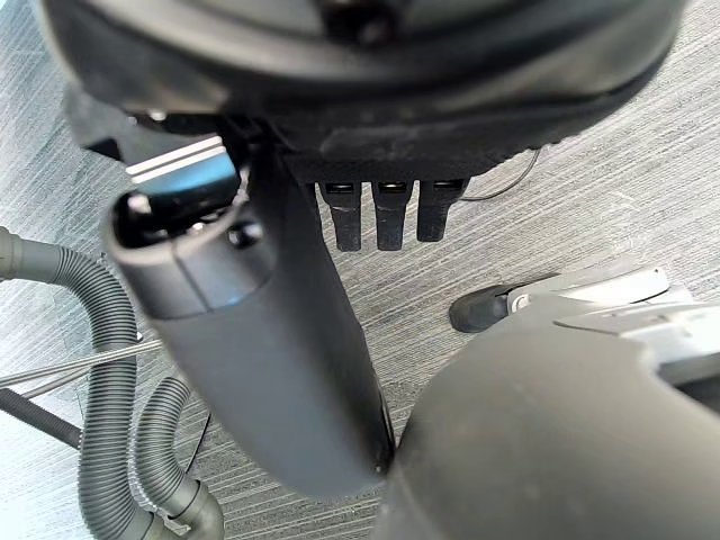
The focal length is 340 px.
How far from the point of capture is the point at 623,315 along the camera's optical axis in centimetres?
13.9

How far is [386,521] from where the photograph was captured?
80mm

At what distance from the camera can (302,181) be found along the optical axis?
9.8cm

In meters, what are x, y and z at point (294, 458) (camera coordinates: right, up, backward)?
(-0.014, -0.037, -0.067)

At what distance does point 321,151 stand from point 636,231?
640 millimetres

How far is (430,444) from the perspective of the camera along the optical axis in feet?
0.29

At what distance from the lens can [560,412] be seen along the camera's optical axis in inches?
3.35

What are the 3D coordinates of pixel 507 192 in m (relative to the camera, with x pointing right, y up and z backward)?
(0.251, 0.142, -0.590)

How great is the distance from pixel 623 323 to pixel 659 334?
18mm

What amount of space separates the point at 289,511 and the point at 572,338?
0.82 m

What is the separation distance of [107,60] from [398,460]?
9.8cm

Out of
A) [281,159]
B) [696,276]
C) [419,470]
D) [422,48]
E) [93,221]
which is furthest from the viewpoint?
[93,221]

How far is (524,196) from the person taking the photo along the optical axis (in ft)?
1.91

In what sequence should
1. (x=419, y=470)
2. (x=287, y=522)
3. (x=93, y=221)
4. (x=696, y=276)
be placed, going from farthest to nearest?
(x=93, y=221), (x=287, y=522), (x=696, y=276), (x=419, y=470)

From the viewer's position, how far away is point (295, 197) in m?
0.06

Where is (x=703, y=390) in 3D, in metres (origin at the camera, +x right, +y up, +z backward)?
(0.092, -0.032, -0.090)

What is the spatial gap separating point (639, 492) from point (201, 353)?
8.1 cm

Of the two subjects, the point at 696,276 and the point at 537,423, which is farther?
the point at 696,276

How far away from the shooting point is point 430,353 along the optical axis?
633 mm

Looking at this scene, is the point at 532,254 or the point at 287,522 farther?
the point at 287,522

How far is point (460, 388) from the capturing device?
4.17 inches

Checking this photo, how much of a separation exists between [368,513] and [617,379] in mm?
724

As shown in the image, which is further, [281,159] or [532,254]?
[532,254]
